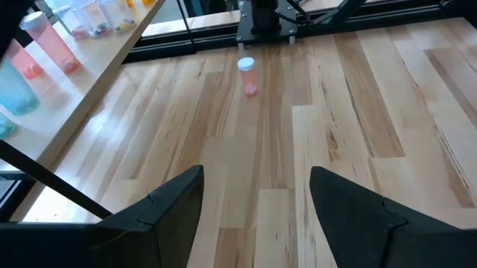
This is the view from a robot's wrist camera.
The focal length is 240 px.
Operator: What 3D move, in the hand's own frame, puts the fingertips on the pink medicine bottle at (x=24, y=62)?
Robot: left: 27.1 centimeters; up: 4.0 centimeters; forward: 20.4 centimeters
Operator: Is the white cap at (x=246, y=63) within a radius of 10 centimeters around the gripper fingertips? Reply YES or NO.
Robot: NO
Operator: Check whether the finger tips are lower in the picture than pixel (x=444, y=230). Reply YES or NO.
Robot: NO
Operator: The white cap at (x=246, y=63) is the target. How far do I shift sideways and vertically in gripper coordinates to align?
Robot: left: 0.2 centimeters; up: 3.4 centimeters
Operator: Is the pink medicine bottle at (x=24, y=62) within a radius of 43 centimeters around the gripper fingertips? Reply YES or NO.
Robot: YES
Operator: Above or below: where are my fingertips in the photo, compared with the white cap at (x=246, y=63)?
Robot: below
